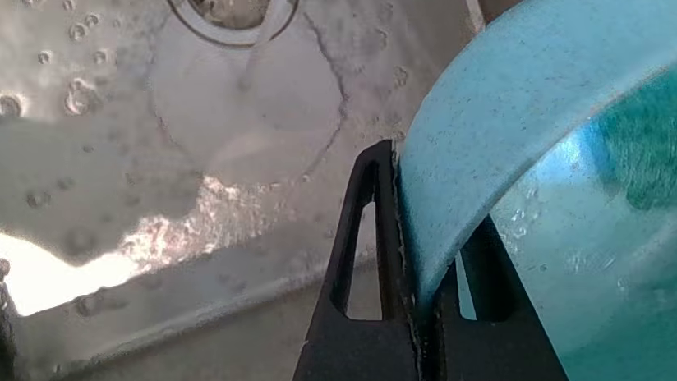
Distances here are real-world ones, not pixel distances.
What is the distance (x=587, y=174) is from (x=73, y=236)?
14.99 inches

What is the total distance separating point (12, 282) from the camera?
1.288 feet

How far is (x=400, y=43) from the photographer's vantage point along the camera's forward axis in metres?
0.536

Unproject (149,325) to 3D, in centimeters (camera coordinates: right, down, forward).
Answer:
(-14.5, 10.4, 41.6)

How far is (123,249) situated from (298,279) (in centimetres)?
14.2

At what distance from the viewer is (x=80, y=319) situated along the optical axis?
1.323 ft

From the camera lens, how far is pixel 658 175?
0.146 meters

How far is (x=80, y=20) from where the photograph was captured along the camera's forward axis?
42.7 centimetres

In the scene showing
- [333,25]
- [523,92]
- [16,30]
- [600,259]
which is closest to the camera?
[523,92]

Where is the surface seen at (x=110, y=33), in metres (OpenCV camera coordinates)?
(-0.185, -0.128, 0.435)

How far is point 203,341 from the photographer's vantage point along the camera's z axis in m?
0.393

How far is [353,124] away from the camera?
51.2cm

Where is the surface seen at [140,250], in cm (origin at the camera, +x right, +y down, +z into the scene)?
(-15.8, 4.7, 43.1)

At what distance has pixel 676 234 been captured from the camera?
0.150 meters

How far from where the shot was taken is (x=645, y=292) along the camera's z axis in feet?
0.500

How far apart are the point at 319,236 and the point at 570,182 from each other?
345 millimetres

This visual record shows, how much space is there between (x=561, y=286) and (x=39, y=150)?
392 millimetres

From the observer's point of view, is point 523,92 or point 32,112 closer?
point 523,92

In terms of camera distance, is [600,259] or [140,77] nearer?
[600,259]

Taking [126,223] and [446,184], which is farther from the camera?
[126,223]

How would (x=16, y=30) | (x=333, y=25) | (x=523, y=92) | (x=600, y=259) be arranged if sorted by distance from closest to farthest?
(x=523, y=92)
(x=600, y=259)
(x=16, y=30)
(x=333, y=25)

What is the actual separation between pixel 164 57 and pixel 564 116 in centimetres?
42.9

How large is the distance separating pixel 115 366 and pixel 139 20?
273mm
